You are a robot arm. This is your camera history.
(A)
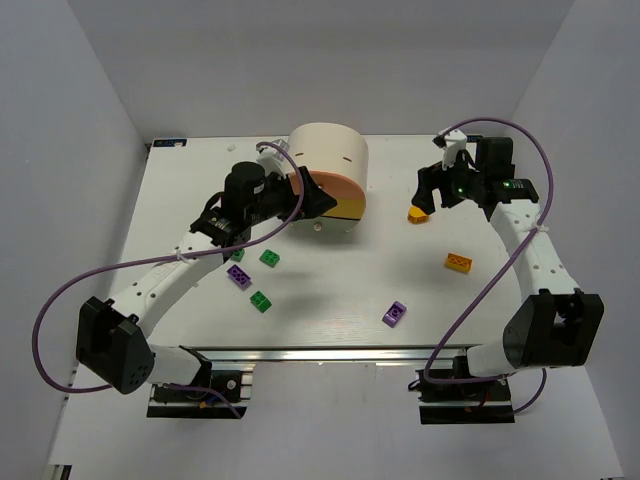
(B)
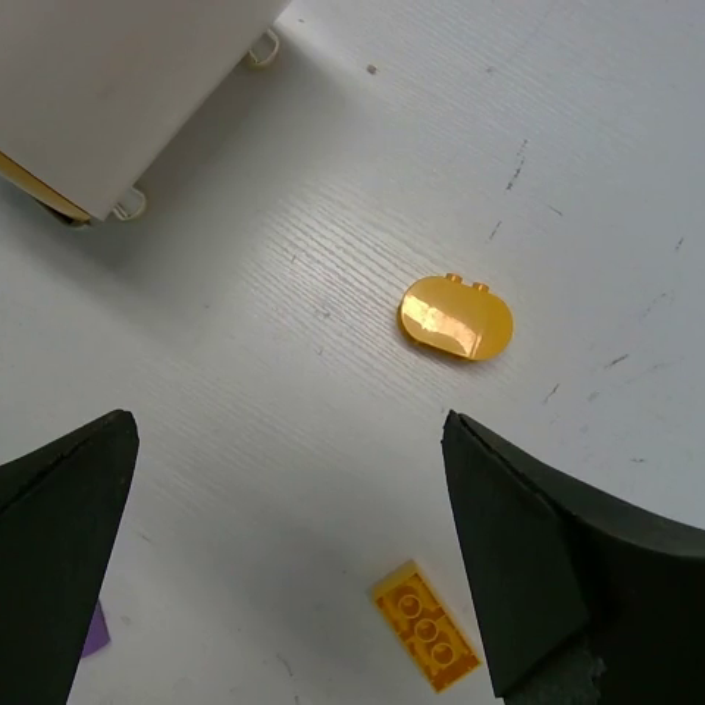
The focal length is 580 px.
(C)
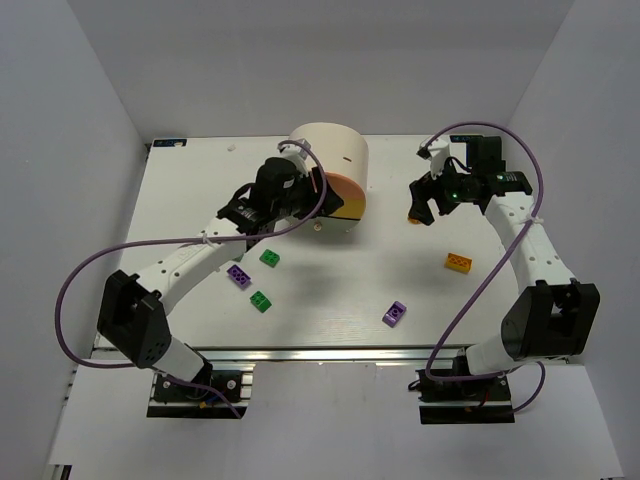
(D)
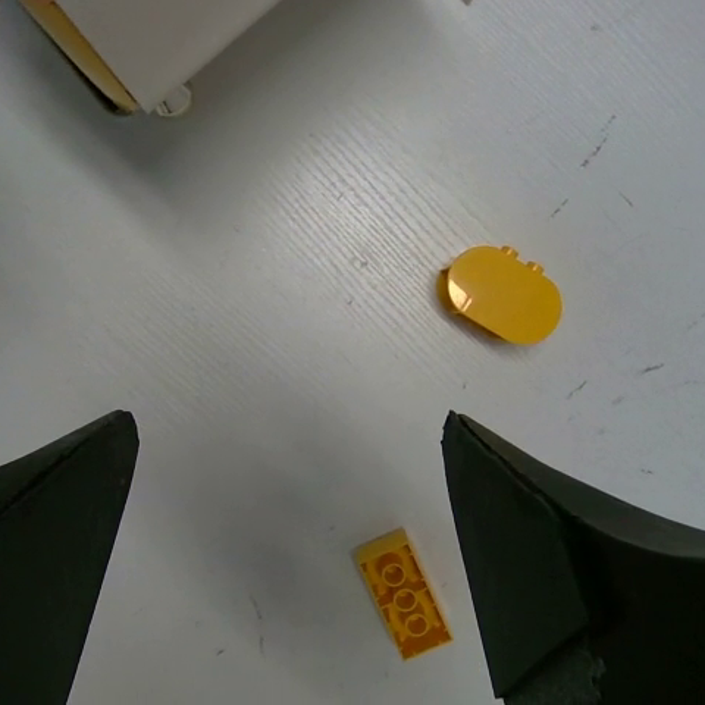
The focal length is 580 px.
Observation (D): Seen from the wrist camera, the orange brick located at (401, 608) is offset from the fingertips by 56 millimeters right.
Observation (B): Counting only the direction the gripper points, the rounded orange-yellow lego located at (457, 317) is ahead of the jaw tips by 140 millimeters.
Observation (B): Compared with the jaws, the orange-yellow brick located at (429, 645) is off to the right.
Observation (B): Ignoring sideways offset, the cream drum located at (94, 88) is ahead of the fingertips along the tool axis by 146 millimeters.
